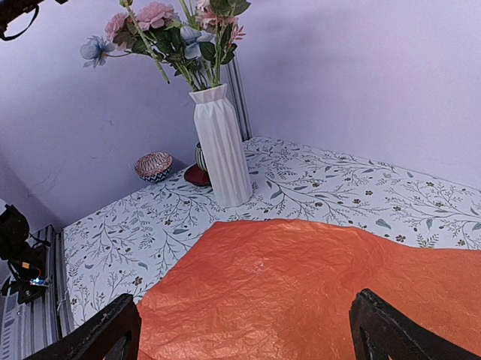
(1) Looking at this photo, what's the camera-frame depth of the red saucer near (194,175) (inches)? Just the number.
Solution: 26.0
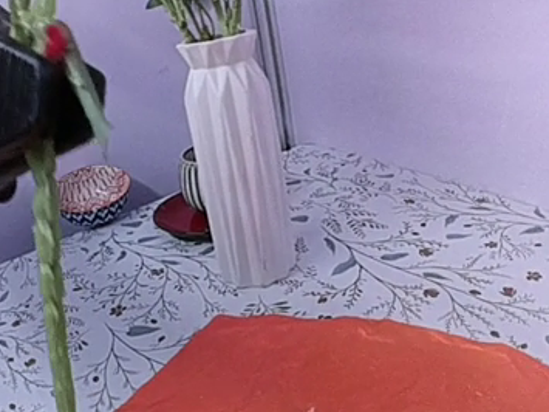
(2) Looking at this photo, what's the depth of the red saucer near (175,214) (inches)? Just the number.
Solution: 26.4
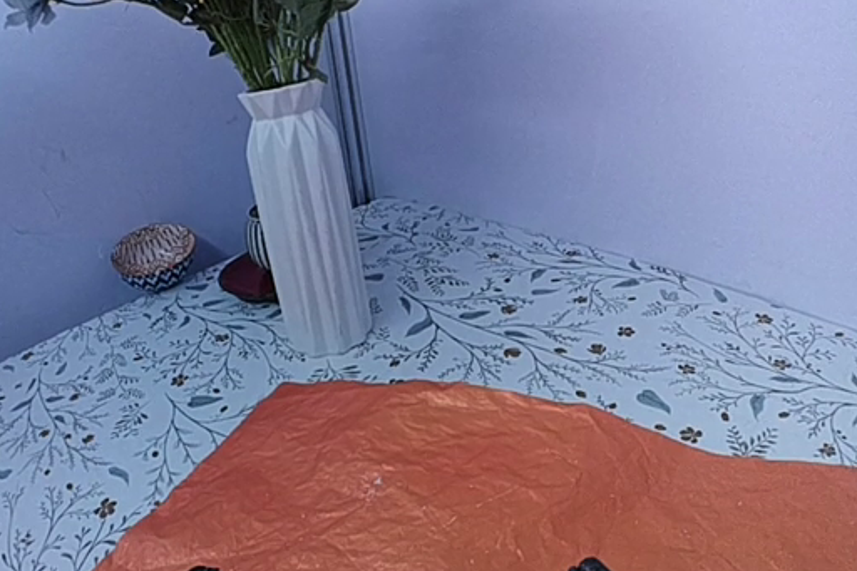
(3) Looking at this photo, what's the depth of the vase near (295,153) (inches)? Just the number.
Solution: 17.3
